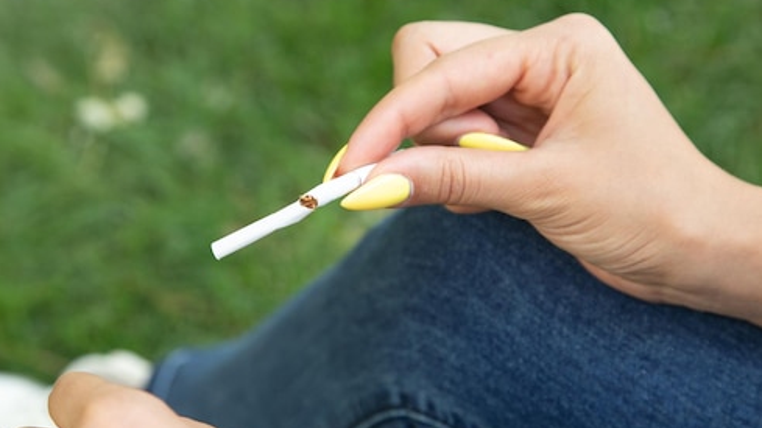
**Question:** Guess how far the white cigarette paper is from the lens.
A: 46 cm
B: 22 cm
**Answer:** A

